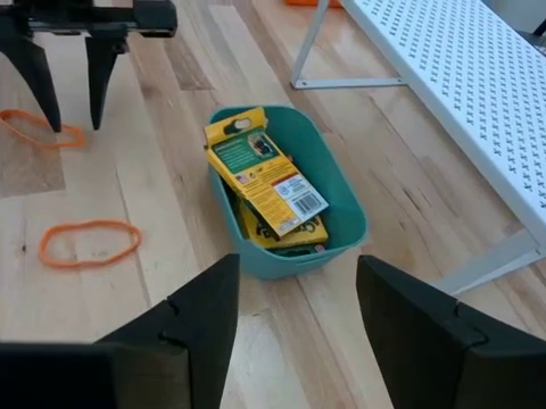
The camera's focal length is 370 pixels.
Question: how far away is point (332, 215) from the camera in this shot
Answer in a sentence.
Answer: The distance from the camera to point (332, 215) is 13.3 in.

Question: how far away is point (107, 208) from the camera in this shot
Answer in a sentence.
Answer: The distance from the camera to point (107, 208) is 12.1 in.

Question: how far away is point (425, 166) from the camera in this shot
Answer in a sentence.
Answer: The distance from the camera to point (425, 166) is 18.5 in.

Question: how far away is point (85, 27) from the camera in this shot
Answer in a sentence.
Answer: The distance from the camera to point (85, 27) is 11.3 in.

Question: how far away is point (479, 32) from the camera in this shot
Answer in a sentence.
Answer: The distance from the camera to point (479, 32) is 15.8 in.

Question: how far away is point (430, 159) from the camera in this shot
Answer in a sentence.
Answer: The distance from the camera to point (430, 159) is 18.9 in.

